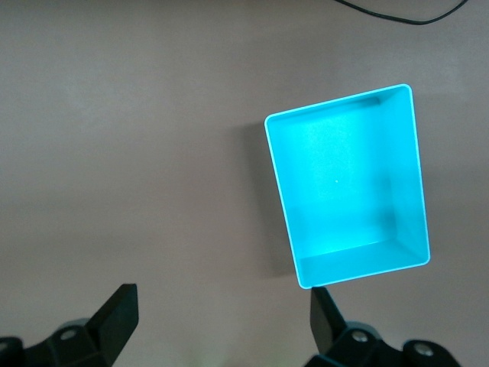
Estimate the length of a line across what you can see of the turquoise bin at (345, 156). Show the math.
True size ≈ 25.5 cm
Opposite edges: (282, 202), (420, 172)
Size in pixels = √((420 − 282)² + (202 − 172)²) = 141 px
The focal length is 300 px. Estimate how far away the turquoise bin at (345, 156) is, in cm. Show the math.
Depth = focal length × true size ÷ size in pixels = 300 × 25.5 ÷ 141 = 54.3 cm
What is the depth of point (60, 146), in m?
0.60
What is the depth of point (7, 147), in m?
0.60
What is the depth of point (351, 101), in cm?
54.4
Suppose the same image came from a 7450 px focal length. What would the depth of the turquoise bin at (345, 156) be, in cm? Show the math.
Depth = focal length × true size ÷ size in pixels = 7450 × 25.5 ÷ 141 = 1347.3 cm
